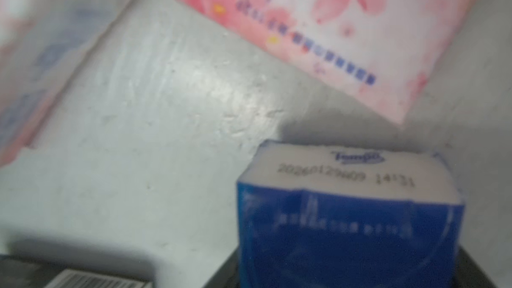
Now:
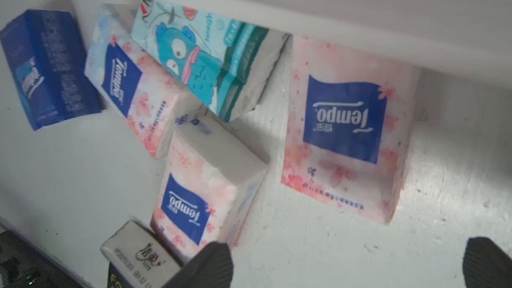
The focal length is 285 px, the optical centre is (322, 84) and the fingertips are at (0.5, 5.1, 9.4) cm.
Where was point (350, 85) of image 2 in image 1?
out of view
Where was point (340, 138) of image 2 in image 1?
out of view
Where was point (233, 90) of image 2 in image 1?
out of view
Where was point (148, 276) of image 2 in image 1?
out of view
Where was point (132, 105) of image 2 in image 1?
out of view
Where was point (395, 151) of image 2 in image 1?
out of view
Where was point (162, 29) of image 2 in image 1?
out of view
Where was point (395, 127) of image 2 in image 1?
out of view
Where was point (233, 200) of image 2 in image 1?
[23, 20]
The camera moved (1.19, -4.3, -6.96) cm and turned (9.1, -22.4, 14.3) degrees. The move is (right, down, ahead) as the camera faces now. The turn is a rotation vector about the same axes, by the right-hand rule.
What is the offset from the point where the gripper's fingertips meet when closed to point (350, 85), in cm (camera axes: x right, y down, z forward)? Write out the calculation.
Same point in image 1: out of view, so can't triangulate
Estimated depth ≈ 10.4 cm
Right of the camera = (x - centre x) * depth / focal length = (350 - 322) * 10.4 / 285 = 1.0 cm
Down from the camera = (y - centre y) * depth / focal length = (85 - 84) * 10.4 / 285 = 0.0 cm
From the fingertips = (right, down, depth) - fingertips = (1.0, 0.0, 10.4) - (0.5, 5.1, 9.4) = (0.5, -5.1, 1.0) cm
Between the fingers? no
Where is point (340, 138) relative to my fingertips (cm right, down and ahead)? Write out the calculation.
Same point in image 1: out of view, so can't triangulate
Estimated depth ≈ 11.0 cm
Right of the camera ≈ 0.7 cm
Down from the camera ≈ 1.9 cm
From the fingertips = (right, down, depth) - fingertips = (0.7, 1.9, 11.0) - (0.5, 5.1, 9.4) = (0.2, -3.2, 1.6) cm
Between the fingers? no
